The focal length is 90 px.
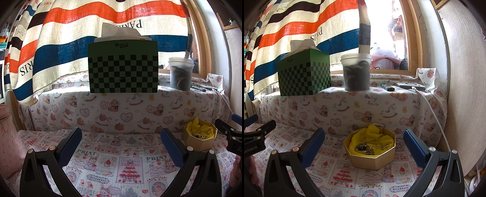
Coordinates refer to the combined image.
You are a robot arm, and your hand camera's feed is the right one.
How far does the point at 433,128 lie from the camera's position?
247 millimetres

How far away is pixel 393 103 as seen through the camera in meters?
0.231

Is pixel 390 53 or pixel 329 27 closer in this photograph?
pixel 329 27

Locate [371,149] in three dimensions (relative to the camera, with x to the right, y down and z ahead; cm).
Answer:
(1.6, 11.1, 19.9)

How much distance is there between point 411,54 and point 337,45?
1.014 ft

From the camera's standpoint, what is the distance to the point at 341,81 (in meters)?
0.341

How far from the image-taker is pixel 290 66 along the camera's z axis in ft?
0.661

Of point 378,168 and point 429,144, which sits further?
point 429,144

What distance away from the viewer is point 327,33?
0.241 meters

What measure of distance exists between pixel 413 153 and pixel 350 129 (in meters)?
0.224

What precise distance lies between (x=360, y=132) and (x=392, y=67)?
1.115ft

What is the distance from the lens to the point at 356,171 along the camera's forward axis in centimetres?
15.5

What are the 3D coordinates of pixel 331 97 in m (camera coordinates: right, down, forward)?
(-0.093, -0.013, 0.248)

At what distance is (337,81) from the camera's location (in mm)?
343

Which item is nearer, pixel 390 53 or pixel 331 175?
pixel 331 175

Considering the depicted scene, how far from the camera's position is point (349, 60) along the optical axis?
22.6 centimetres

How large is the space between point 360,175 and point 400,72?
38.4cm
